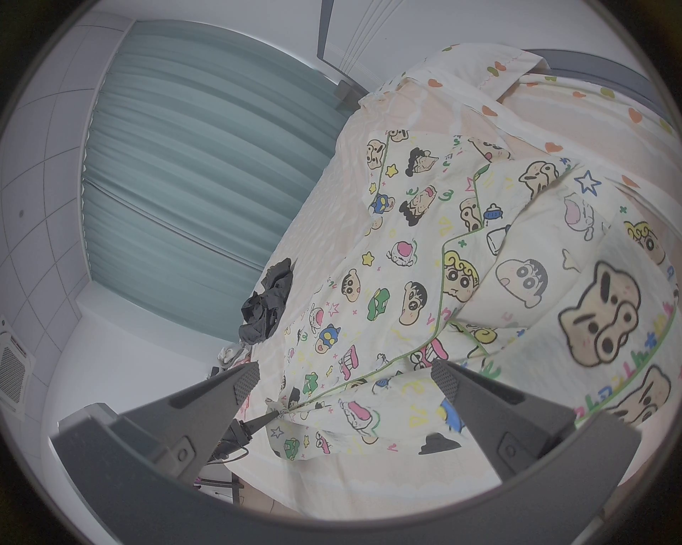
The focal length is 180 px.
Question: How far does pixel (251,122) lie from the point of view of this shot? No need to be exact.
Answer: 1.03 metres.

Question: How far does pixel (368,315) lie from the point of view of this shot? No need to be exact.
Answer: 0.26 metres.

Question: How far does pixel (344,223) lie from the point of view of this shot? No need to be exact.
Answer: 0.46 metres.

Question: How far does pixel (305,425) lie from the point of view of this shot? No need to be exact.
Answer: 0.26 metres.

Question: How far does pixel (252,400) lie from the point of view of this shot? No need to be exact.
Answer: 0.56 metres.

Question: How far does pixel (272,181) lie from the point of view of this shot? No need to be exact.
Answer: 1.32 metres.

